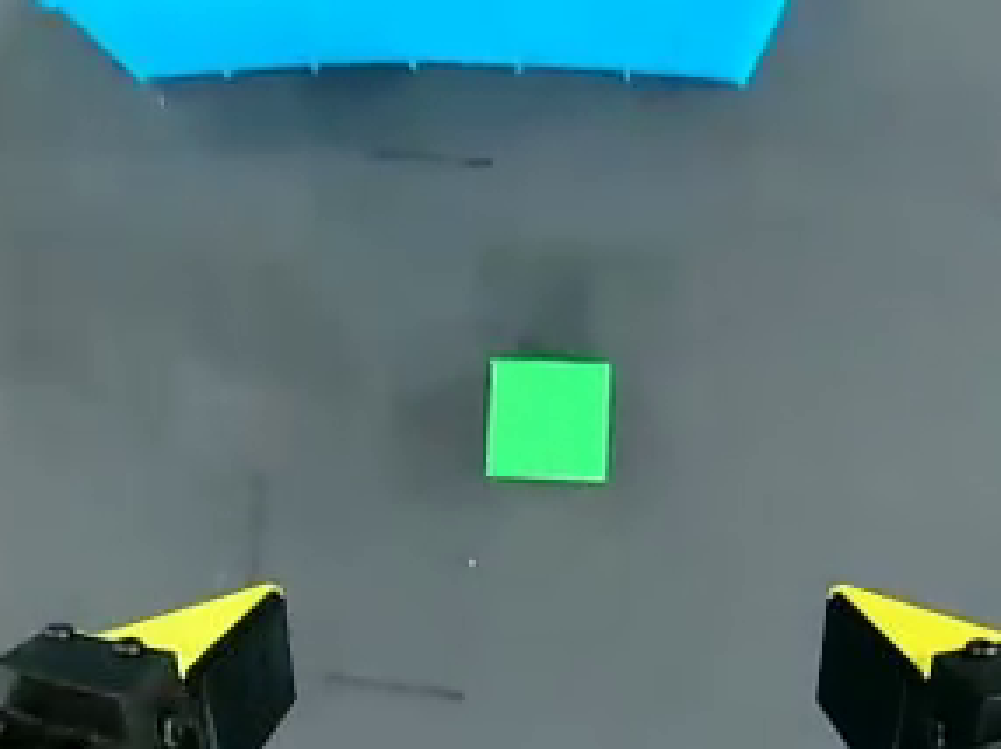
What does the green cube measure across (mm)?
Answer:
Approx. 29 mm.
Along the viewing direction, how far away is the green cube (mm)?
Answer:
Approx. 180 mm.
